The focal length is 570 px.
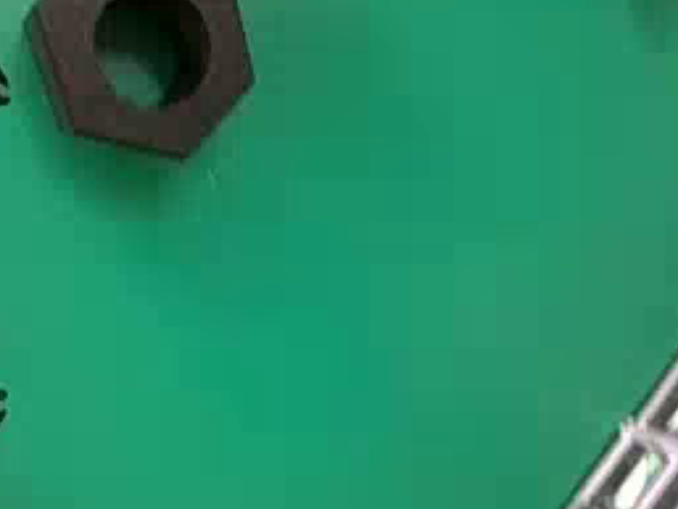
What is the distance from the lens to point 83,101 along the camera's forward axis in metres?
0.224

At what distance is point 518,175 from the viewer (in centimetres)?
44.6

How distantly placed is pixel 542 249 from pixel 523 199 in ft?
0.161

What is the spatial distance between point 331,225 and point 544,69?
8.15 inches

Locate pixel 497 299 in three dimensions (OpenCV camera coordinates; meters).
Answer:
(0.119, 0.034, 0.461)

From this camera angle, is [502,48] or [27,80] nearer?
[27,80]

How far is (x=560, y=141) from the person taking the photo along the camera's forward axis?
46.3 cm

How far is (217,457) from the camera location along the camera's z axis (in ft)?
1.149

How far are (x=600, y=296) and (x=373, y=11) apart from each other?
1.088 feet

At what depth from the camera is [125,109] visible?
0.769ft

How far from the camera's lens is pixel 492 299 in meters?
0.458

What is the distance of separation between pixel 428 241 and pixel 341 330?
0.089 m

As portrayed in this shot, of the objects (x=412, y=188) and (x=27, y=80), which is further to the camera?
(x=412, y=188)

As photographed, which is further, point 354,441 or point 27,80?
point 354,441

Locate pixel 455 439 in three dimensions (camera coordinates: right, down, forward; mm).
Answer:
(90, 146, 470)

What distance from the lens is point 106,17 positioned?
0.877ft

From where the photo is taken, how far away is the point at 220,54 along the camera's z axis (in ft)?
0.833

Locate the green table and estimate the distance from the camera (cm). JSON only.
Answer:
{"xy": [328, 320], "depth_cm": 37.7}

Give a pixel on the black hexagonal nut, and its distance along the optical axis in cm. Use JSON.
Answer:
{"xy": [67, 48], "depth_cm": 21.7}
